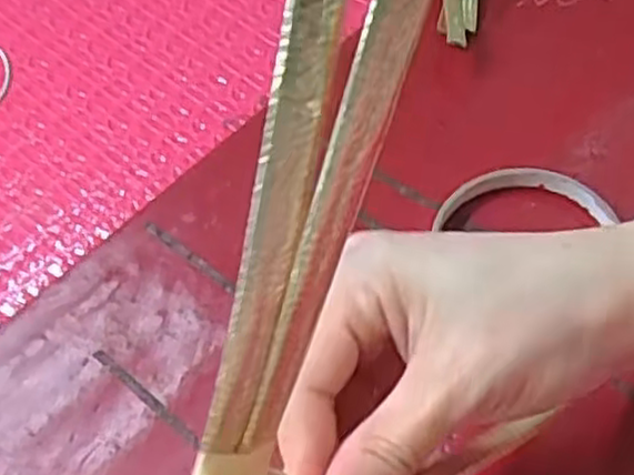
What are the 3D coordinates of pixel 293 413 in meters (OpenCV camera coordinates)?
(-0.006, 0.043, 0.195)

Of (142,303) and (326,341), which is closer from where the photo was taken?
(326,341)

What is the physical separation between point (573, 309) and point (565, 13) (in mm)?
261

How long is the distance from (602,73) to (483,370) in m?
0.237

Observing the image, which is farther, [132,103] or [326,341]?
[132,103]

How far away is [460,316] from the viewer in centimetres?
19.4

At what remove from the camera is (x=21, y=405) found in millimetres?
316

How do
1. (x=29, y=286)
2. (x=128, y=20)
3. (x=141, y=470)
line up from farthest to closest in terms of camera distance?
(x=128, y=20)
(x=29, y=286)
(x=141, y=470)

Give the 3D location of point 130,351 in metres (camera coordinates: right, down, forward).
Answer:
(-0.075, 0.046, 0.325)

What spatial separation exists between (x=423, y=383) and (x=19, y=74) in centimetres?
33.2

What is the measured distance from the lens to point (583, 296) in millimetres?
193

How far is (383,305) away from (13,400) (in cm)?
18.4

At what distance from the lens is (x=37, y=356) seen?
0.327 meters

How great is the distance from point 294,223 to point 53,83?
1.092 ft

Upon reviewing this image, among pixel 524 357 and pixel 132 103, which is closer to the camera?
pixel 524 357

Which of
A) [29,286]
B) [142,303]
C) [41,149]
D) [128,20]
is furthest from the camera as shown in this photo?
[128,20]

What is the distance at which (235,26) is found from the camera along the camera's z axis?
449mm

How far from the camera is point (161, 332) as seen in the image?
0.328 m

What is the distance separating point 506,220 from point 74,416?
19.5 centimetres

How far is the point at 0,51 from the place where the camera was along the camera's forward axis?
1.481 feet

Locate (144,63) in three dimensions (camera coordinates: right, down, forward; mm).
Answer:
(-90, -91, 439)

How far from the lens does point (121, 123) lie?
0.418 meters

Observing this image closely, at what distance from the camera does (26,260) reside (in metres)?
0.378
